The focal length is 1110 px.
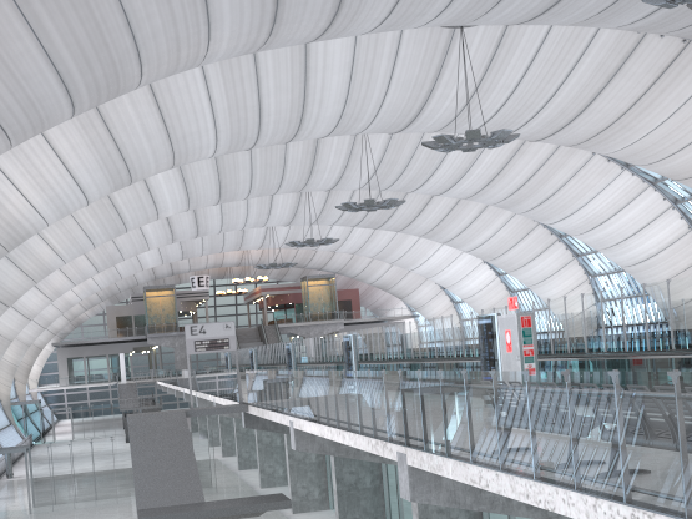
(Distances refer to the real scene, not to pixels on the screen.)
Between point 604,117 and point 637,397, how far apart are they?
46.4 metres

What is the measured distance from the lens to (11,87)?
96.0 feet

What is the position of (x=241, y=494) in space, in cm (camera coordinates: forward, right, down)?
(5179, -493, 1108)

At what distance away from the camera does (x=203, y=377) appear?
1922 inches

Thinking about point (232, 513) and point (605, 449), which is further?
point (232, 513)

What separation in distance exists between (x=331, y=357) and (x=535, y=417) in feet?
139

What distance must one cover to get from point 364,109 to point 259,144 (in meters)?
5.48

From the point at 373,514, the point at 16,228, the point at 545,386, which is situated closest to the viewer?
the point at 545,386

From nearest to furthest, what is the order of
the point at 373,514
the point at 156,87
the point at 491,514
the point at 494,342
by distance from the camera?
the point at 494,342 < the point at 491,514 < the point at 373,514 < the point at 156,87

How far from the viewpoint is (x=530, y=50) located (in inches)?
1893

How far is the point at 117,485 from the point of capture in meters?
52.5

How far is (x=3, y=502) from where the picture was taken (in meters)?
57.6

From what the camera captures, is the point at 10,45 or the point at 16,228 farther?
the point at 16,228

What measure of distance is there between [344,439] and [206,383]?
2915 centimetres

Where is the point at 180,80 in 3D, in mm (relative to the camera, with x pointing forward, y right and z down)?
(44947, -6556, -7065)

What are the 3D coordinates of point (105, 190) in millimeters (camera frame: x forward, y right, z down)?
(50010, -10643, -3025)

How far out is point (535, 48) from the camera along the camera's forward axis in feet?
157

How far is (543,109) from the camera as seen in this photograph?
171 ft

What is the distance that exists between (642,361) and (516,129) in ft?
124

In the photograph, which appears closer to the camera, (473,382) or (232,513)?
(473,382)

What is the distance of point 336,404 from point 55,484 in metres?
35.7

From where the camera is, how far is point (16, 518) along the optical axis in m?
50.5

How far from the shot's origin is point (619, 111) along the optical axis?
52.2 m
